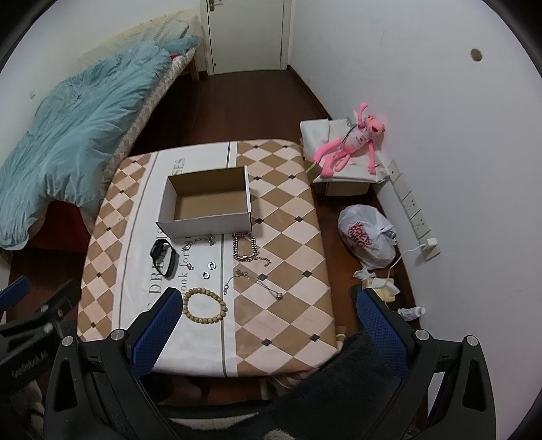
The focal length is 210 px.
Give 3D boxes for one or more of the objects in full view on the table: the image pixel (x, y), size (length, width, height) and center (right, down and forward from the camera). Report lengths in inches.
1. black smartwatch: [158, 252], [2.9, 2.0, 1.0], [-8.4, 2.8, 14.7] in
2. white cardboard box: [216, 201], [7.4, 5.4, 2.7], [-5.4, -1.4, 16.4] in

